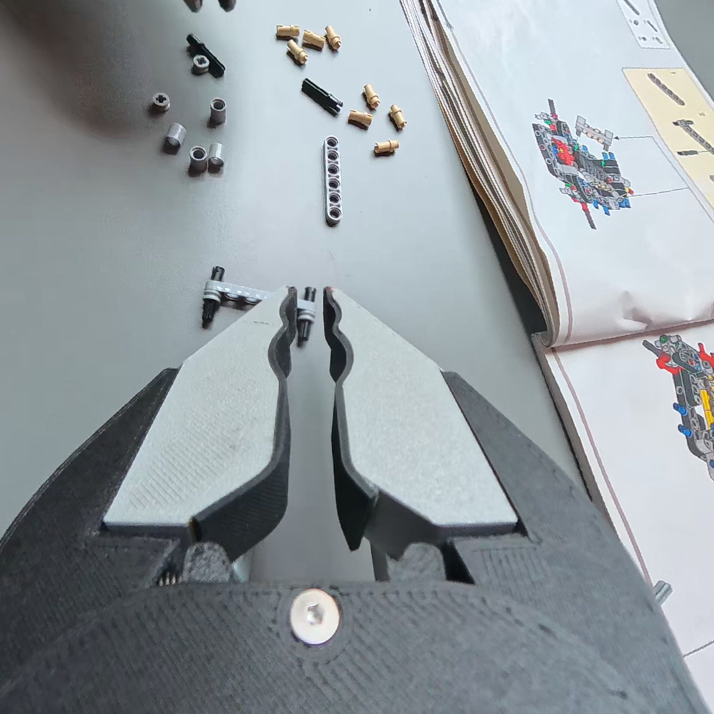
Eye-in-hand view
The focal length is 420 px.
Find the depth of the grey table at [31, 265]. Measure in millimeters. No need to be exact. 149 mm.
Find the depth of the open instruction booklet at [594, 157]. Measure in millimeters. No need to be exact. 250 mm.
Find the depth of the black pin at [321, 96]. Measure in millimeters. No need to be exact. 204 mm.
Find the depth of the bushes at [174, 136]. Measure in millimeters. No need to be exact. 171 mm.
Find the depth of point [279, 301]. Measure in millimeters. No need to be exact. 121 mm.
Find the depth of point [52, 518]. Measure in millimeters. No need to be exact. 61 mm.
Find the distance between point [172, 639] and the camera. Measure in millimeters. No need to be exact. 48 mm.
